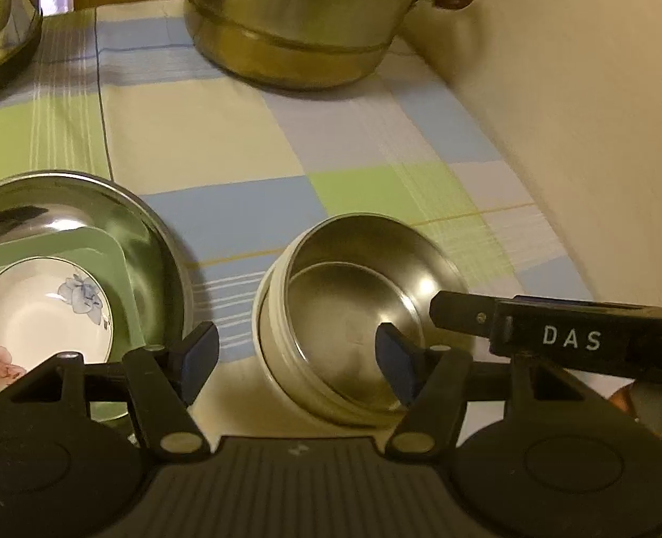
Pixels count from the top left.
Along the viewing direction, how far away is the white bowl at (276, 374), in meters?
0.190 m.

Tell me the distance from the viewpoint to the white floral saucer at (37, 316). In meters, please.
0.209 m.

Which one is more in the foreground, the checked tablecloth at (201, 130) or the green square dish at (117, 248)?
The green square dish.

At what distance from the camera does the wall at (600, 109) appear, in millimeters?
351 mm.

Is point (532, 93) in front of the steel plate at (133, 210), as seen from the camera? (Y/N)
N.

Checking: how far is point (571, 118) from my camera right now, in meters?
0.389 m.

